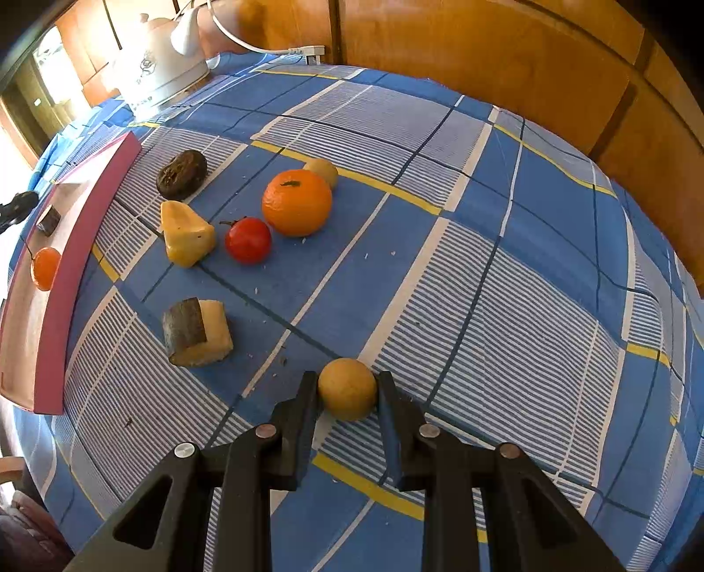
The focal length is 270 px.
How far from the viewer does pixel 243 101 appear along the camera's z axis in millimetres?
224

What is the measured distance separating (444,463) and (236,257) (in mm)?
136

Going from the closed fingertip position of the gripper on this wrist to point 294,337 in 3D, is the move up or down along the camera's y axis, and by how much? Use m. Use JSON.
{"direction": "up", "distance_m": 0.022}

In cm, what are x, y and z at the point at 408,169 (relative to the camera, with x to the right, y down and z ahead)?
(4.5, -9.9, 17.2)

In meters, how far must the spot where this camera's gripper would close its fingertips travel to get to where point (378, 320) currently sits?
0.034

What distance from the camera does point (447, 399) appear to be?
118 mm

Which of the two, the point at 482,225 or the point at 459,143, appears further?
the point at 459,143

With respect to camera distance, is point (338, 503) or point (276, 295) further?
point (276, 295)

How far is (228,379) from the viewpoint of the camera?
4.87 inches

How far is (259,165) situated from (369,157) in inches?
3.32

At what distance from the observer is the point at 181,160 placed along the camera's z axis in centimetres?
15.8

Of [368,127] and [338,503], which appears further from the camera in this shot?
[368,127]

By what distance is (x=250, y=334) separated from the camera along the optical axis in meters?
0.133

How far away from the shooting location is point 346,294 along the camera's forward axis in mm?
140

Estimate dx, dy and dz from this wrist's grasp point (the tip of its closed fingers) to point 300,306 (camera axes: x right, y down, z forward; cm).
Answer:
(-2.5, -3.7, 0.9)

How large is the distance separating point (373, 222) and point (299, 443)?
127 mm

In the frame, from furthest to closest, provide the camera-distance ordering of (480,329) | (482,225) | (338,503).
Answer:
(482,225)
(480,329)
(338,503)

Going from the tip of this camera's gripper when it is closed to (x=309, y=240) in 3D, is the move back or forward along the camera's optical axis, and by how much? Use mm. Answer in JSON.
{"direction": "forward", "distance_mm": 24}

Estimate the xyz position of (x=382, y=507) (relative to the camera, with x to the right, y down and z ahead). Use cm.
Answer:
(1.6, 9.2, 9.9)

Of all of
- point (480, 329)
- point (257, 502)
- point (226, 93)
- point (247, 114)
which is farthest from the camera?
point (226, 93)

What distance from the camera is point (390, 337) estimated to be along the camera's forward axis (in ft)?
0.429

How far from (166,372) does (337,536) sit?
0.406 ft

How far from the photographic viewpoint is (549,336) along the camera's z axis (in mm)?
127

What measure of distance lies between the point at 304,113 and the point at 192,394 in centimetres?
24.7

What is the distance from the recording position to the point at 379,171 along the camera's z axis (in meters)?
0.172

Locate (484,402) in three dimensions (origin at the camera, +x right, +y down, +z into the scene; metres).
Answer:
(0.068, 0.048, 0.116)

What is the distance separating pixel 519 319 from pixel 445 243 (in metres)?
0.063
